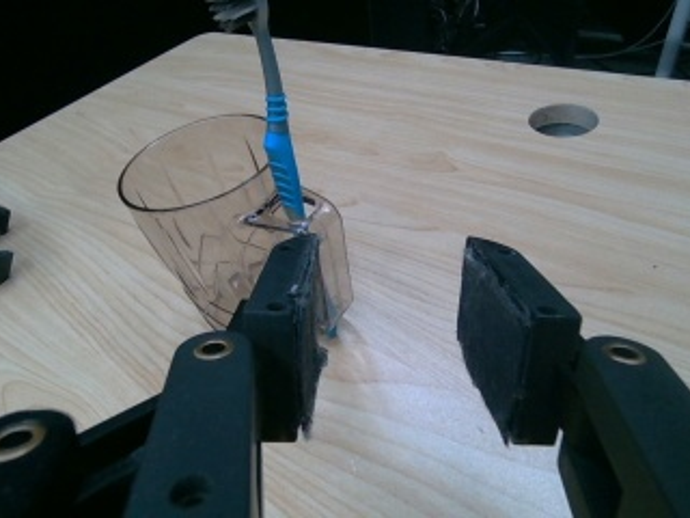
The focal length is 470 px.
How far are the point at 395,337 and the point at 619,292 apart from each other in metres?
0.118

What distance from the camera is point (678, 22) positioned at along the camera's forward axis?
1360mm

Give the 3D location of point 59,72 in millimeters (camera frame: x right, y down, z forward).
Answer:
(-464, -303, 762)

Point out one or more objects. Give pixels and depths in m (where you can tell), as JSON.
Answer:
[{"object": "blue toothbrush", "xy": [279, 134], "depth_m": 0.179}, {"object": "clear mug", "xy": [223, 216]}]

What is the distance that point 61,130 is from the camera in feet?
1.737

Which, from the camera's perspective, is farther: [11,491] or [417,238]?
[417,238]

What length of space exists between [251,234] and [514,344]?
0.145 m

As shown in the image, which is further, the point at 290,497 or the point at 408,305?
the point at 408,305

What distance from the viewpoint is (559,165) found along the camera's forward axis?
1.054 ft

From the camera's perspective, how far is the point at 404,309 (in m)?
0.257

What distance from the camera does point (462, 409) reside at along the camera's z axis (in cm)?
21.0

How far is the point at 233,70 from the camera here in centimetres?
55.8

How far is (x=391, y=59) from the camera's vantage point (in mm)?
496

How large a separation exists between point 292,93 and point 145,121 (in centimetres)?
16.2

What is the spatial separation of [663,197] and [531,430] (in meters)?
0.265

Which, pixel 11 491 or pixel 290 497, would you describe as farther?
pixel 290 497

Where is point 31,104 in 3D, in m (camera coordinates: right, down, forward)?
(-0.494, -0.243, 0.739)

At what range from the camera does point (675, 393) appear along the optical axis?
62mm
